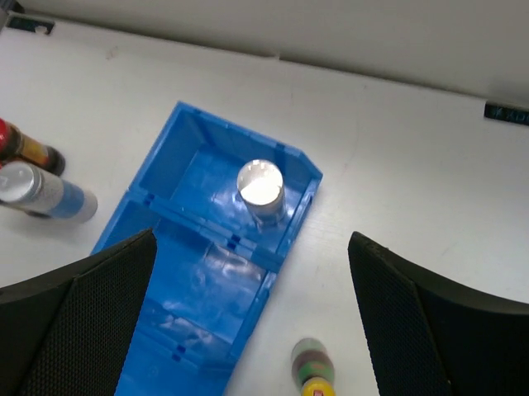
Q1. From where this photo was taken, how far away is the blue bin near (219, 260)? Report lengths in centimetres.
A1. About 52.9 cm.

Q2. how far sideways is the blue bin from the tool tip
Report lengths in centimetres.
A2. 6.9 cm left, approximately.

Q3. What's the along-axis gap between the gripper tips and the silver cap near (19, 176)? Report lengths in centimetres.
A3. About 21.5 cm along the axis.

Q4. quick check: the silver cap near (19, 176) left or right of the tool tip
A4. Going by the photo, left.

